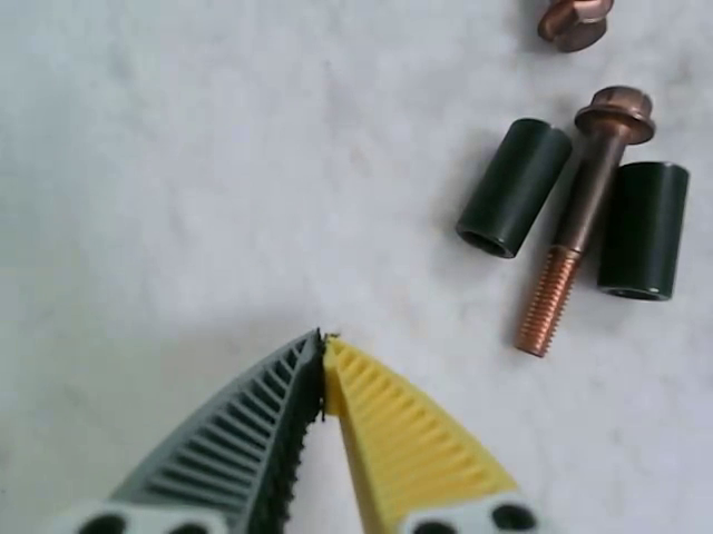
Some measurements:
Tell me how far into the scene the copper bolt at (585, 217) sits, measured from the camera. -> 5.2 inches
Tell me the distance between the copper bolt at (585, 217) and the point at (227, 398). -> 3.9 inches
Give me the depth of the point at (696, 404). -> 5.2 inches
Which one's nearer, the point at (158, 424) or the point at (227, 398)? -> The point at (227, 398)
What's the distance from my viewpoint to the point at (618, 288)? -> 5.0 inches
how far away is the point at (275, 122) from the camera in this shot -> 5.8 inches
